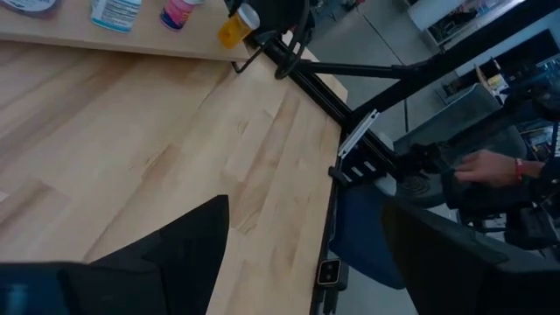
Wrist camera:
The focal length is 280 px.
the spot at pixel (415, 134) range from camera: 1055 millimetres
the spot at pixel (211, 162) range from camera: 462 millimetres
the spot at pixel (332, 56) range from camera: 2877 millimetres
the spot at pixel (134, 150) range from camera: 387 millimetres
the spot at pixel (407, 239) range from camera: 88 millimetres
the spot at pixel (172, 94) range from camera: 466 millimetres
